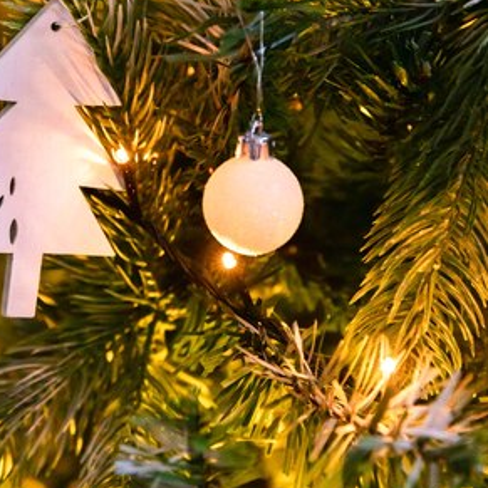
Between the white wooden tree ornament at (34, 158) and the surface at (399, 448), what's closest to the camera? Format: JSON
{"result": "surface at (399, 448)"}
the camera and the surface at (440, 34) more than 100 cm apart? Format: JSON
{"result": false}
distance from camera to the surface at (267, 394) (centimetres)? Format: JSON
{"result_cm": 47}
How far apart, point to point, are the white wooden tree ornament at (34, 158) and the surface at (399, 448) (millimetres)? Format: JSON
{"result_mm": 158}
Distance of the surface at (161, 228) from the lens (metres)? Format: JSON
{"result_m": 0.51}
